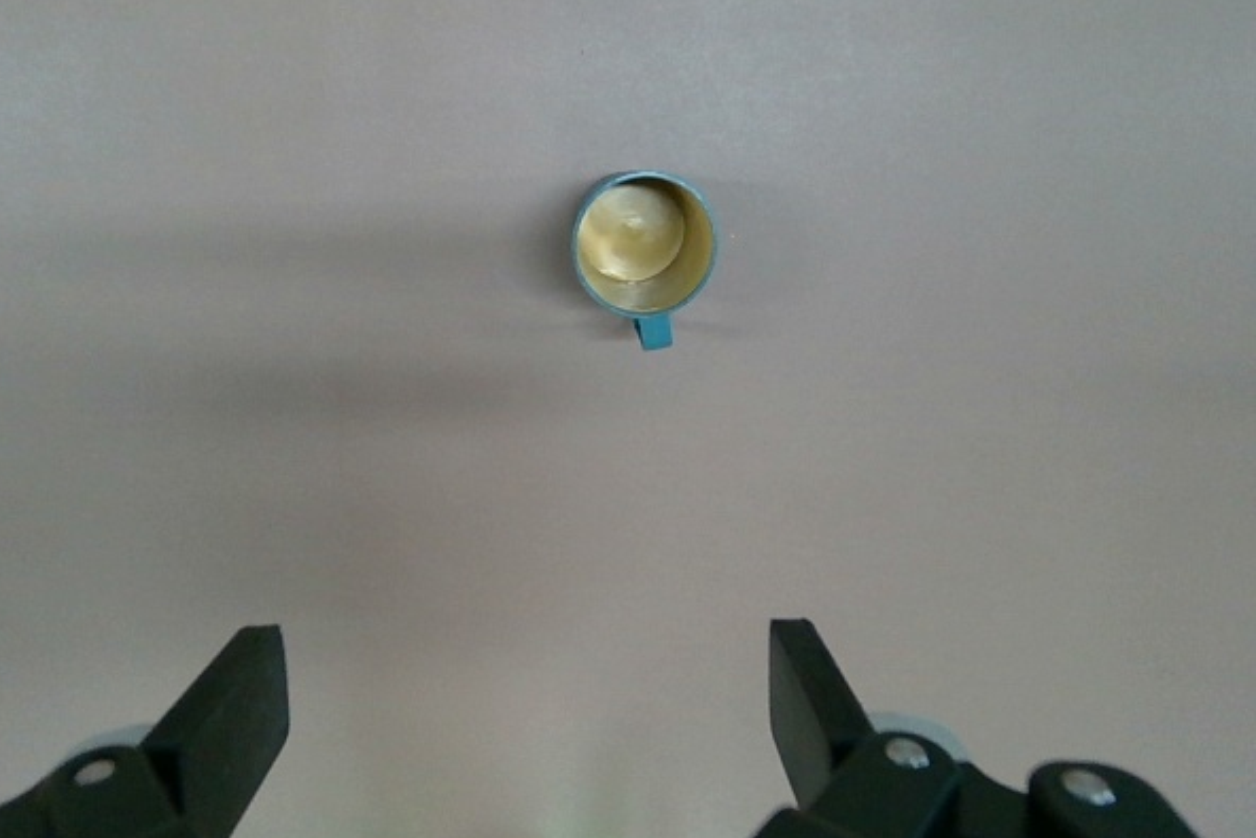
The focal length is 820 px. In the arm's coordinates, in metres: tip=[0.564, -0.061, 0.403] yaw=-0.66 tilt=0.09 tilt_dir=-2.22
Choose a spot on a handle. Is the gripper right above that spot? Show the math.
Handle: pixel (654, 329)
Going straight down, the gripper lands at: (559, 301)
Gap right in the picture ≈ 0.059 m
Gap up in the picture ≈ -0.007 m
Picture right, in the arm's axes = (cos(yaw), sin(yaw)) = (cos(-0.66), sin(-0.66)) = (0.790, -0.613)
Picture up, in the arm's axes = (-sin(yaw), cos(yaw)) = (0.613, 0.790)
Move = gap right × picture right + gap up × picture up = 0.059 × (0.790, -0.613) + (-0.007) × (0.613, 0.790) = (0.042, -0.042) m
Target = tip + move = (0.564, -0.061) + (0.042, -0.042) = (0.606, -0.103) m
Distance to move = √(0.042² + (-0.042)²) = 0.059 m
Lined up (within 0.02 m)? 0.059 ≥ 0.02, so no
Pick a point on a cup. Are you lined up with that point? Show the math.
Cup: pixel (646, 245)
Going straight down, the gripper lands at: (559, 301)
Gap right in the picture ≈ 0.059 m
Gap up in the picture ≈ 0.038 m
Picture right, in the arm's axes = (cos(yaw), sin(yaw)) = (cos(-0.66), sin(-0.66)) = (0.790, -0.613)
Picture up, in the arm's axes = (-sin(yaw), cos(yaw)) = (0.613, 0.790)
Move = gap right × picture right + gap up × picture up = 0.059 × (0.790, -0.613) + 0.038 × (0.613, 0.790) = (0.070, -0.006) m
Target = tip + move = (0.564, -0.061) + (0.070, -0.006) = (0.634, -0.067) m
Distance to move = √(0.070² + (-0.006)²) = 0.070 m
Lined up (within 0.02 m)? 0.070 ≥ 0.02, so no
